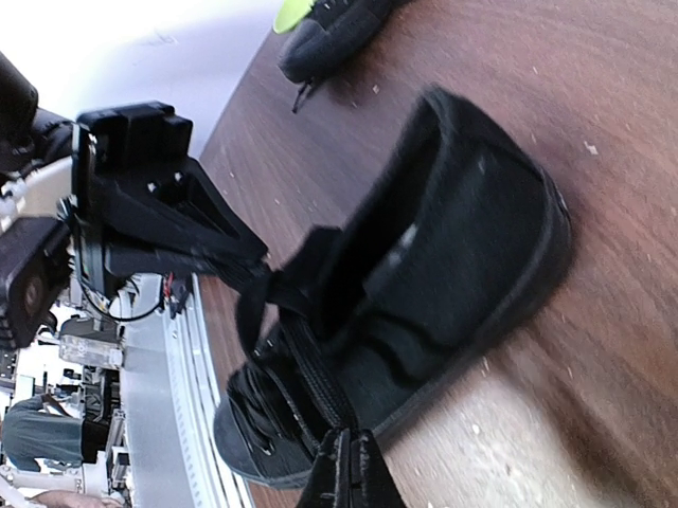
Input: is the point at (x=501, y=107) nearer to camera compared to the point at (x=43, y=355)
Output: yes
